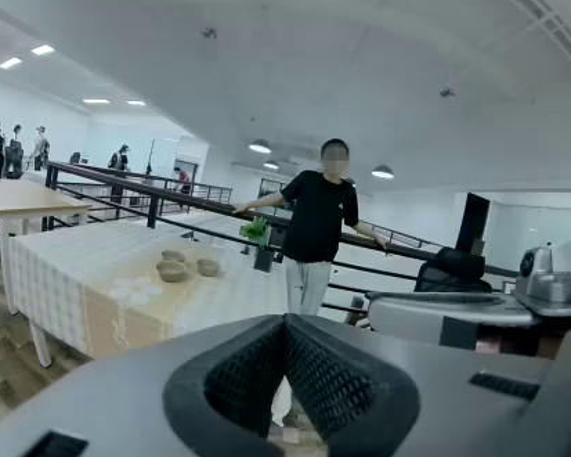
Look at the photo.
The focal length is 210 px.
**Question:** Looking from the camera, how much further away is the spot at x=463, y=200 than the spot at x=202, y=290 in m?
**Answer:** 2.78 metres

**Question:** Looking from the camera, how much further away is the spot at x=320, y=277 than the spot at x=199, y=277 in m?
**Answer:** 0.41 metres

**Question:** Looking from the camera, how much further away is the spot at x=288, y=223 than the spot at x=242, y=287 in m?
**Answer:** 0.48 metres

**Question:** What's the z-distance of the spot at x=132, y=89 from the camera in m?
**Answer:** 2.10 metres

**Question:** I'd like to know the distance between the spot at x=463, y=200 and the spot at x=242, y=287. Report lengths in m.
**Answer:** 4.77 metres

